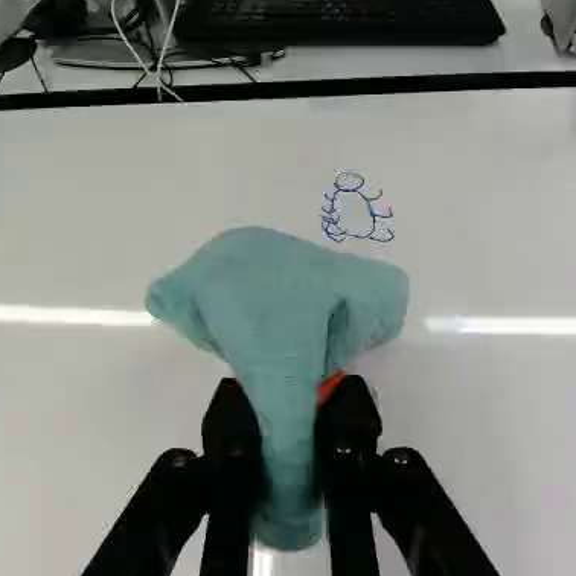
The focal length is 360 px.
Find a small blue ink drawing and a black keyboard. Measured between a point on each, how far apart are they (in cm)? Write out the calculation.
Small blue ink drawing: pixel (349, 217), depth ≈ 38.4 cm
Black keyboard: pixel (358, 16), depth ≈ 48.5 cm
Gap across the image ≈ 29.8 cm
Depth gap = 48.5 - 38.4 = 10.1 cm
Total distance = √(gap across the image² + depth gap²) = √(29.8² + 10.1²) = 31.5 cm
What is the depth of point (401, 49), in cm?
49.8
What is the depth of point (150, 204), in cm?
40.6
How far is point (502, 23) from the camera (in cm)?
47.1
